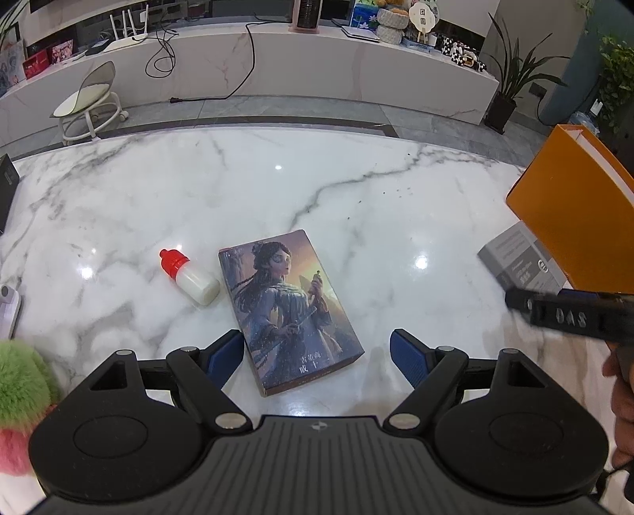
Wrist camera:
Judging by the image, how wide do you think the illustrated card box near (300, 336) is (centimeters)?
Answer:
5.6 cm
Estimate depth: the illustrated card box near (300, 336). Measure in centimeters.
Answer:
15.3 cm
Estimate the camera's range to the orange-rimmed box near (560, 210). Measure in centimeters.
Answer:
23.0 cm
